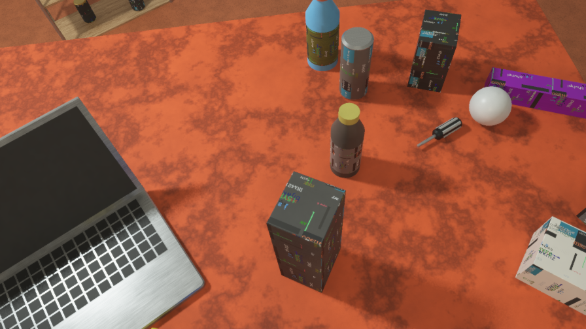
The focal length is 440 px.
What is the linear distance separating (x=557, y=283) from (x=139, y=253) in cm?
59.6

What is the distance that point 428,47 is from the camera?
730 mm

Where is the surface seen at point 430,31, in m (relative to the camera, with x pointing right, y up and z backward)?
(0.230, 0.223, -0.731)

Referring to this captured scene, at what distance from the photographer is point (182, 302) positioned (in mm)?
635

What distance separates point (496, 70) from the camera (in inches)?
30.45

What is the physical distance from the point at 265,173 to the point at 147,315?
11.19 inches

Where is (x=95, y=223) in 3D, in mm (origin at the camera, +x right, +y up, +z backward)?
(-319, -96, -703)

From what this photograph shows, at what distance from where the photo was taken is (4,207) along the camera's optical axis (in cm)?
62.5

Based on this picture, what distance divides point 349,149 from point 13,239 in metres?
0.520

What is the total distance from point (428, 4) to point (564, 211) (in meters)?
0.508

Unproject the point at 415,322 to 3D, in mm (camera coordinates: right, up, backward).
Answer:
(171, -220, -608)

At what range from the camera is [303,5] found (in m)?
2.291

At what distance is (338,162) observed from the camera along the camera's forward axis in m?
0.694

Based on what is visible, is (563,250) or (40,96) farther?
(40,96)

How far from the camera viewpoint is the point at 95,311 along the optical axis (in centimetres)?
63.0

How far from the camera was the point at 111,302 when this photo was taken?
0.636 m

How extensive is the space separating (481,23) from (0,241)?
0.947m

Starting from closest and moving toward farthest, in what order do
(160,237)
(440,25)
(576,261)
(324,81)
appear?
(576,261), (160,237), (440,25), (324,81)

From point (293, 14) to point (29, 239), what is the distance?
2.167 feet

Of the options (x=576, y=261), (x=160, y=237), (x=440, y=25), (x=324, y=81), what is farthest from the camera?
(x=324, y=81)

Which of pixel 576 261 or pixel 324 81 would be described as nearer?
pixel 576 261

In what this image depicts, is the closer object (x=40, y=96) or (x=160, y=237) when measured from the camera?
(x=160, y=237)

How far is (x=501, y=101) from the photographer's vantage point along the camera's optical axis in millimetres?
714
